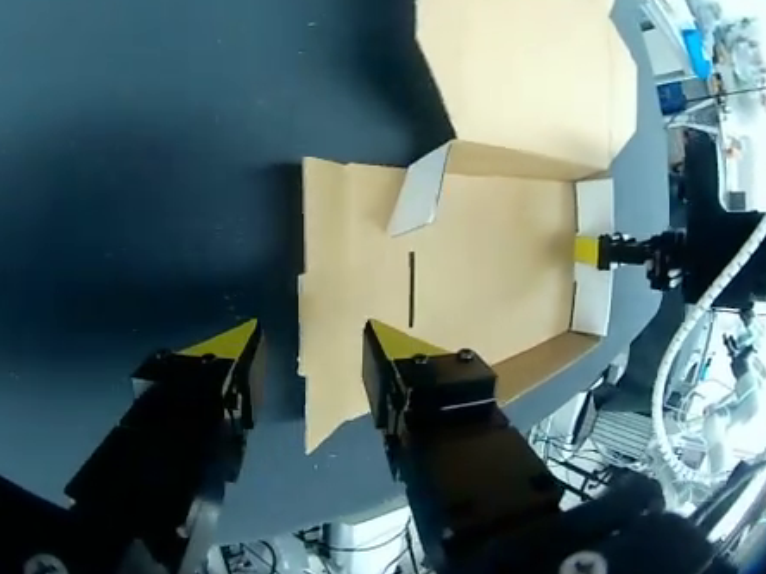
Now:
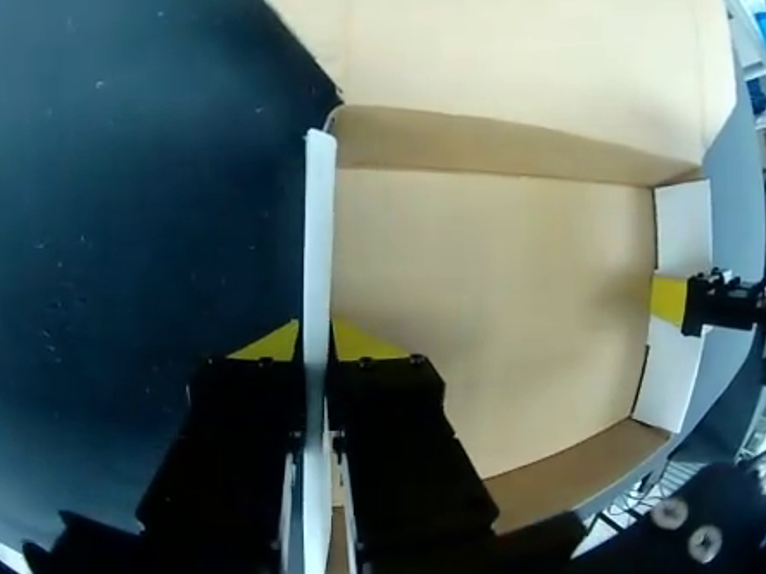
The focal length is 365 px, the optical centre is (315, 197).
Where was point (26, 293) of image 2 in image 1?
[200, 269]
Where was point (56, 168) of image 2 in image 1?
[229, 164]
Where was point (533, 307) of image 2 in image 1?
[508, 251]
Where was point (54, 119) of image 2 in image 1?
[221, 124]
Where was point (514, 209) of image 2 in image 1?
[497, 193]
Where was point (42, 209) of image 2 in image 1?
[218, 197]
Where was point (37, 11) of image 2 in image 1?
[174, 19]
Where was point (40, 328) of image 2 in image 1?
[214, 296]
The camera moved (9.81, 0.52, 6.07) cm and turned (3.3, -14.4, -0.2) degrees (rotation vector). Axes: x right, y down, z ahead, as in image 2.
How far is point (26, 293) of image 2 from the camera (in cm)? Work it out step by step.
In image 1: (200, 269)
Lens distortion: too large to triangulate
Estimated depth ≈ 10.2 cm
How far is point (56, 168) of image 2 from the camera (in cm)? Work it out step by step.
In image 1: (229, 164)
Lens distortion: too large to triangulate
Estimated depth ≈ 10.9 cm
